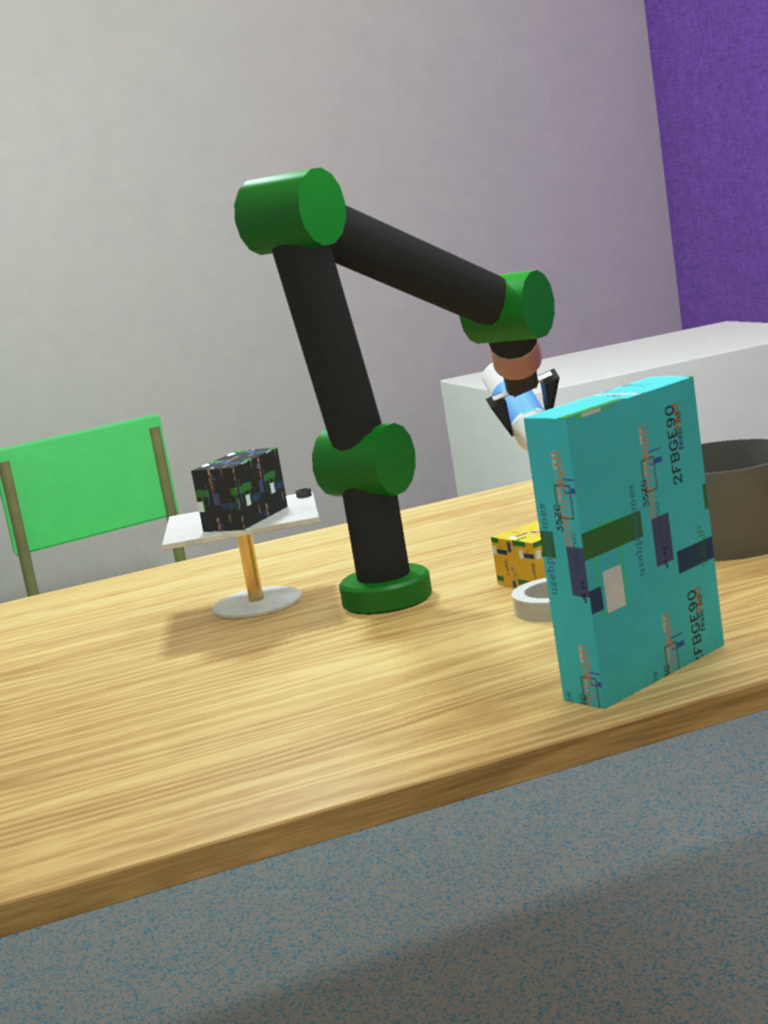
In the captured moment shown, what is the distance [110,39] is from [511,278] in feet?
8.69

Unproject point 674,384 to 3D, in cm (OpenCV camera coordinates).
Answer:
(28.8, -12.6, 137.7)

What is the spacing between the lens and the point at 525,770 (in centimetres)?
127.4

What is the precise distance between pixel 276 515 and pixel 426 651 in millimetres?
358

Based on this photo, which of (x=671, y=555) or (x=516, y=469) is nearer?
(x=671, y=555)

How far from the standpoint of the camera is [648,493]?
136.1 cm

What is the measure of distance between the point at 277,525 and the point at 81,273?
8.340 feet

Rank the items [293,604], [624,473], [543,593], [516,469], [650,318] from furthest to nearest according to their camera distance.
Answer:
[650,318]
[516,469]
[293,604]
[543,593]
[624,473]

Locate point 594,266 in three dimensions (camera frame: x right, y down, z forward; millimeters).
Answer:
(756, -881, 4990)

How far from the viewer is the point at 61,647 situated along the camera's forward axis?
1866 mm

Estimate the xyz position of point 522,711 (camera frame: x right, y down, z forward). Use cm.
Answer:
(13.6, 19.6, 136.7)

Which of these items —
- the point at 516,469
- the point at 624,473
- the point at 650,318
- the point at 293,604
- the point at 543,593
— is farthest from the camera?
the point at 650,318

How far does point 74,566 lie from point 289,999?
2.13 meters

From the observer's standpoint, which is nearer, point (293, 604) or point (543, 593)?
point (543, 593)

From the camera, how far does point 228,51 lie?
4.26 meters

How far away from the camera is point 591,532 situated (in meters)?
1.31

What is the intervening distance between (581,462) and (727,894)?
1406 mm

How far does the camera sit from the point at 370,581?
1791 millimetres

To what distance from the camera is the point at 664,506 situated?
137.8cm

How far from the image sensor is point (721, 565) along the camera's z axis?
173.9cm

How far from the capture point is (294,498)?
1.95 meters

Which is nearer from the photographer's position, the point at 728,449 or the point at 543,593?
the point at 543,593

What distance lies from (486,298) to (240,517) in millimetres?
434
